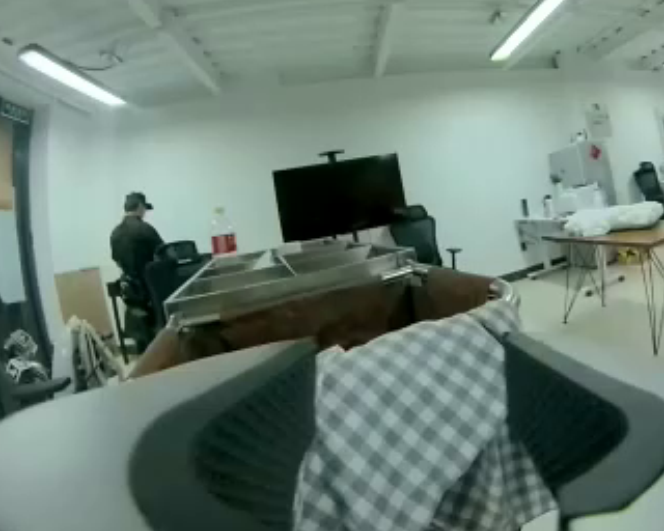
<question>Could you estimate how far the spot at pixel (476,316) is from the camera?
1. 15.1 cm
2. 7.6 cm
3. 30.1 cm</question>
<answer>3.</answer>
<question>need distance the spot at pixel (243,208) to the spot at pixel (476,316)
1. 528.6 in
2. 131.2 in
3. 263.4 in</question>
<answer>2.</answer>
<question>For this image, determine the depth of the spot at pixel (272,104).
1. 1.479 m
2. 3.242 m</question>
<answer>2.</answer>
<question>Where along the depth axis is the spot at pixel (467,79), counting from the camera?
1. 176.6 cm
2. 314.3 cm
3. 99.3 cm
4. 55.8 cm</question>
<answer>2.</answer>
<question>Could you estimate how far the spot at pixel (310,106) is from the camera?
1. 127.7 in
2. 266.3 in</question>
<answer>1.</answer>
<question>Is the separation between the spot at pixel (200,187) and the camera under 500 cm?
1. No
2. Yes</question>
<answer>2.</answer>
